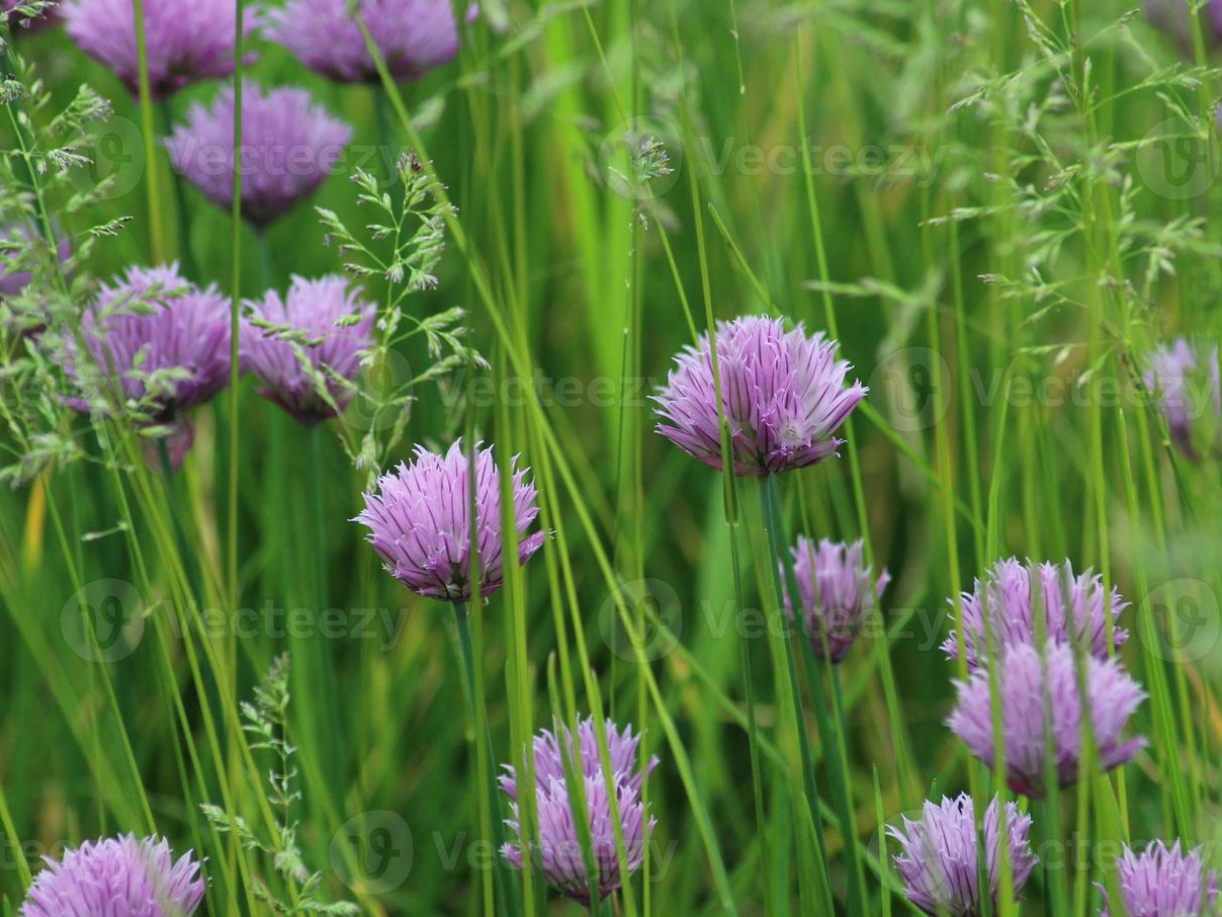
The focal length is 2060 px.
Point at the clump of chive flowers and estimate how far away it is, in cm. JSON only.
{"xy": [760, 397], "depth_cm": 33.6}
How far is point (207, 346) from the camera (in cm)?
42.6
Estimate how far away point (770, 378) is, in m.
0.34
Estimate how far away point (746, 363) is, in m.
0.34
